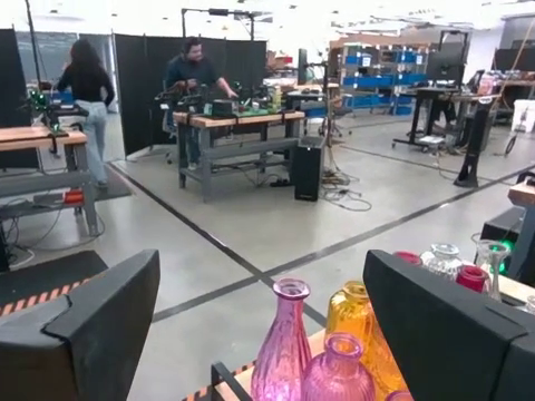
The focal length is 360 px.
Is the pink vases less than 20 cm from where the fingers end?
Nope.
